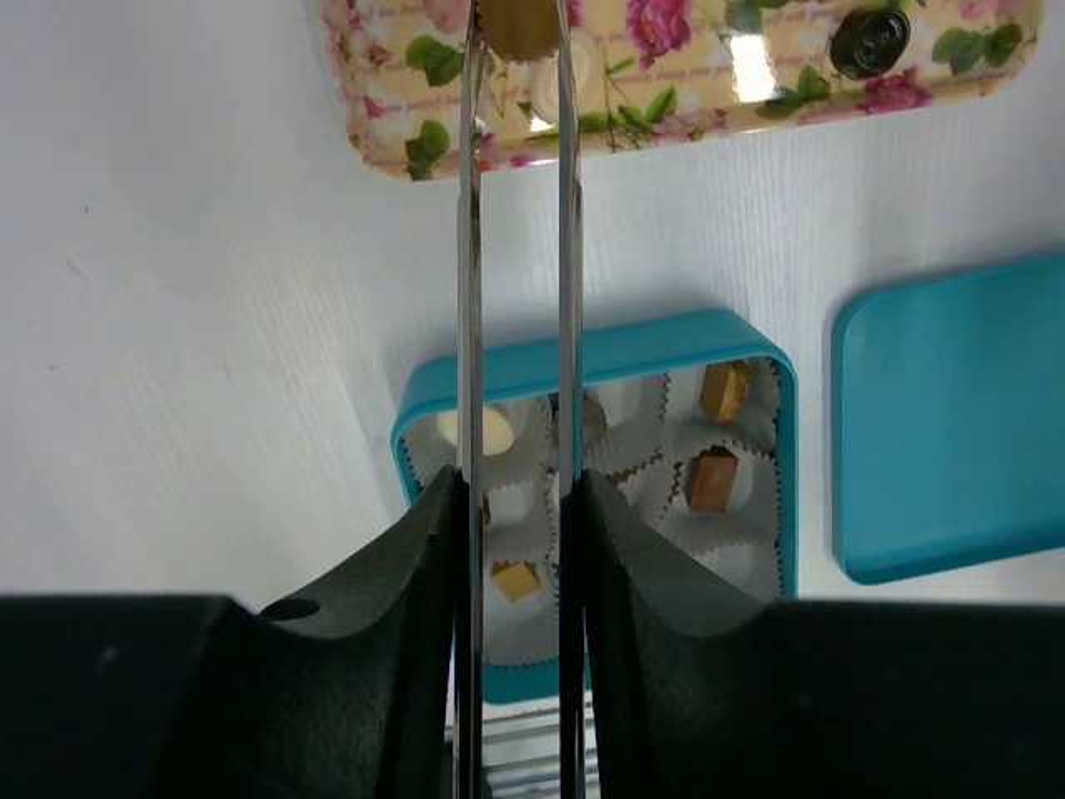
Question: To push the lid off the farther of the photo's left and right edges, which side of it do I poke, right or left?
Answer: right

Question: Tapping the lid on its left edge sends it which way, toward the centre or away from the centre of the image?
Answer: away from the centre

